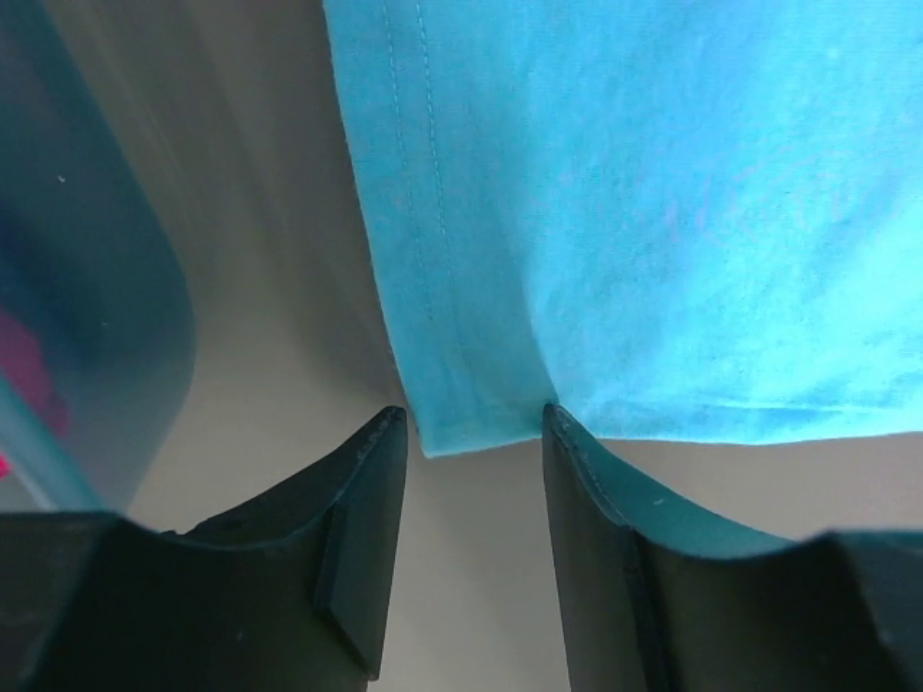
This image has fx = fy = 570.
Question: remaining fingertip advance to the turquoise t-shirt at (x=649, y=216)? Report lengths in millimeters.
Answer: 11 millimetres

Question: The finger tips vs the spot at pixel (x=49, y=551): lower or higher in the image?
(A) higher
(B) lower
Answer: A

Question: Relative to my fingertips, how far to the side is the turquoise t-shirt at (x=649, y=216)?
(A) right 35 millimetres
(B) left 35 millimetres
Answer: A

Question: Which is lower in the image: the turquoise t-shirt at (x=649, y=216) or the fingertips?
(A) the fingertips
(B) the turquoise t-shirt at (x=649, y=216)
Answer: A

